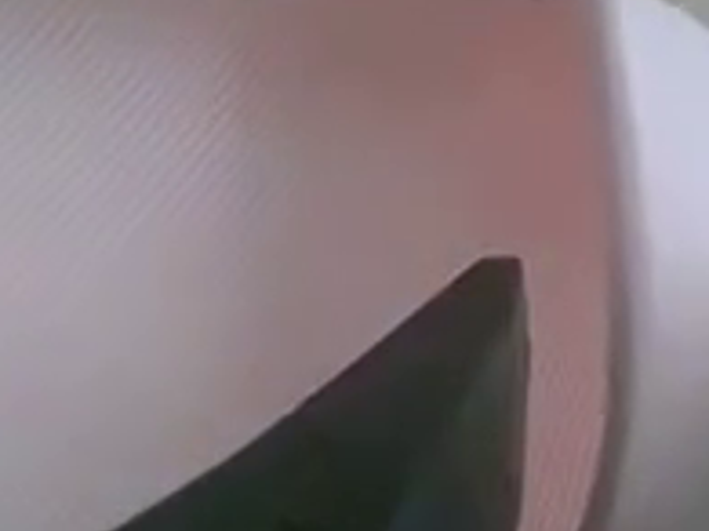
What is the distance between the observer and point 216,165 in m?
0.185

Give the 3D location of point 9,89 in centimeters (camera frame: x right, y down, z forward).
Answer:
(-5.1, -2.7, 18.7)

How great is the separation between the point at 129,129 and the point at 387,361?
113 millimetres

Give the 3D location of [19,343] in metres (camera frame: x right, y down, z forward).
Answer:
(-0.047, 0.011, 0.184)

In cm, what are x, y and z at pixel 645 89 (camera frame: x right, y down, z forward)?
(2.9, -1.7, 11.3)

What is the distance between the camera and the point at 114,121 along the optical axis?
0.187 m

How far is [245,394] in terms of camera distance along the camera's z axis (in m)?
0.185

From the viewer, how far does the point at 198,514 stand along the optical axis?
0.216 ft

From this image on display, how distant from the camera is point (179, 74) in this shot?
0.611 feet

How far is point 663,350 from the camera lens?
105 mm

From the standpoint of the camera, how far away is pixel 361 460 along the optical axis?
71mm

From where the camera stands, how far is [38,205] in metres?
0.186

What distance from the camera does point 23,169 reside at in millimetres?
187
